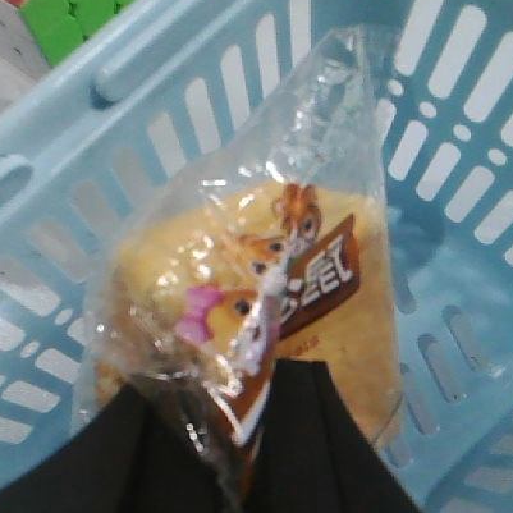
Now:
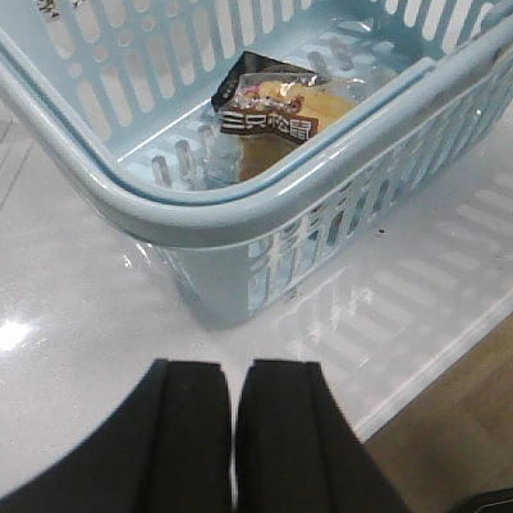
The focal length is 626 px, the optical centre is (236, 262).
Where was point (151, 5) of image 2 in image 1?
[66, 299]
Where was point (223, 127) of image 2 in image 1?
hidden
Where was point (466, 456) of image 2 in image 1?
hidden
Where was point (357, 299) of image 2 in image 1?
out of view
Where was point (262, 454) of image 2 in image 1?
on the gripper
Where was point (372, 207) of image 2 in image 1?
out of view
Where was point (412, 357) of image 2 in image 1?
out of view
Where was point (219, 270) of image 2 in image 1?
out of view
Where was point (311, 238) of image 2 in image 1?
out of view
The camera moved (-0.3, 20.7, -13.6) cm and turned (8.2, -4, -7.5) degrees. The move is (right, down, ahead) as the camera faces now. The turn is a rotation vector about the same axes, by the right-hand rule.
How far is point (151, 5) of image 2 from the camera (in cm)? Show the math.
In image 1: (66, 299)
Lens distortion: small
Corrected for the turn = (66, 299) rotated by (-8.2, 4, 7.5) degrees = (101, 369)
Disparity in y = 369 - 5 = 364 px
Pixels from centre = 369 - 262 = 107 px
Depth = (focal length * move down - pixels from centre * move ahead) / disparity = (626 * 20.7 - 107 * (-13.6)) / 364 = (12958.2 - (-1455.2)) / 364 = 14413.4 / 364 = 39.6 cm
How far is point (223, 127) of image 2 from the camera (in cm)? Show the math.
In image 1: hidden, so can't triangulate
Depth by eye ~ 37.8 cm
